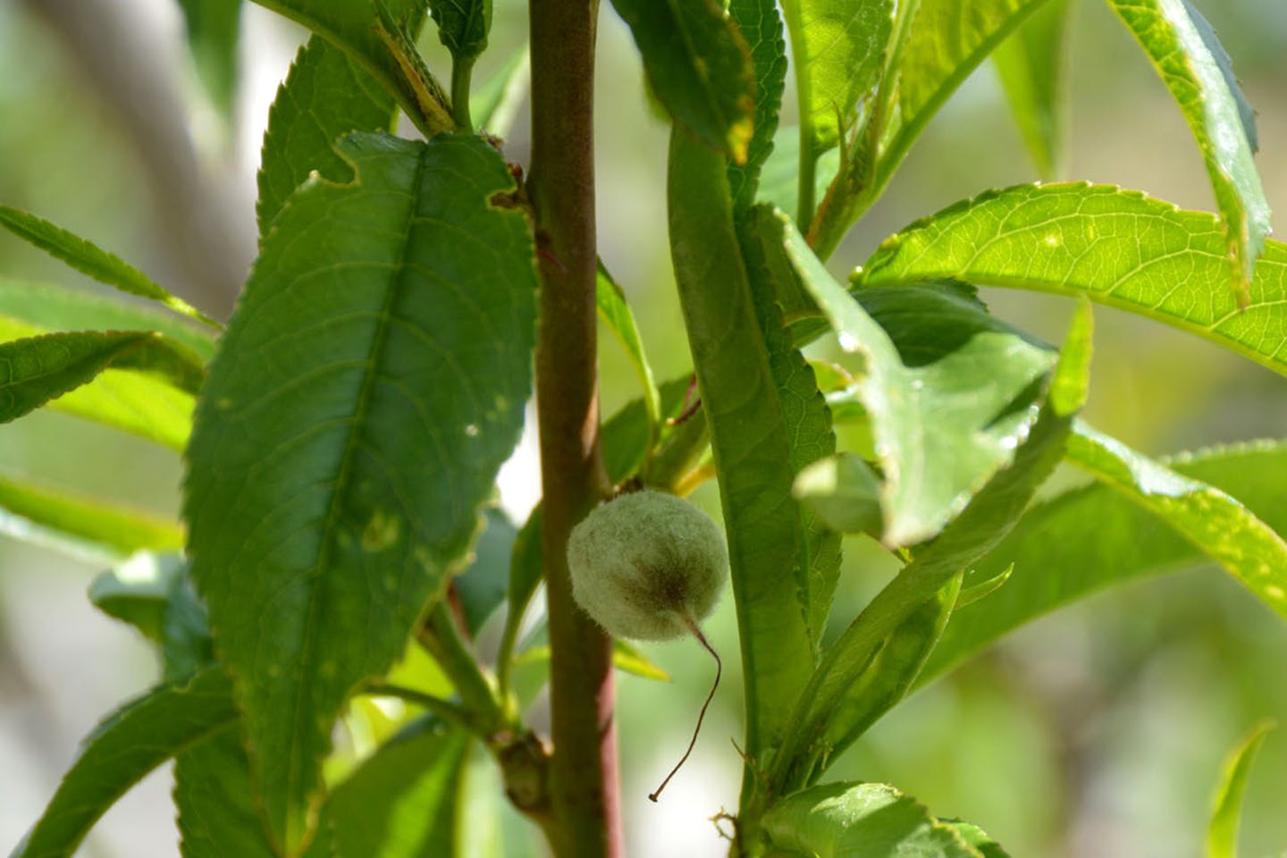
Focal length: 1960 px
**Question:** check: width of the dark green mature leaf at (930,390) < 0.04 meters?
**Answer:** yes

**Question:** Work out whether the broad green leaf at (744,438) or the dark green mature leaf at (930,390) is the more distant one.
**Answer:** the broad green leaf

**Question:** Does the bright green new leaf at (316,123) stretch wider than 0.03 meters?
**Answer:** no

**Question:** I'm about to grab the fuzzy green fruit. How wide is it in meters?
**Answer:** approximately 0.018 meters

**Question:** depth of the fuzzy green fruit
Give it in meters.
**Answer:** approximately 0.237 meters

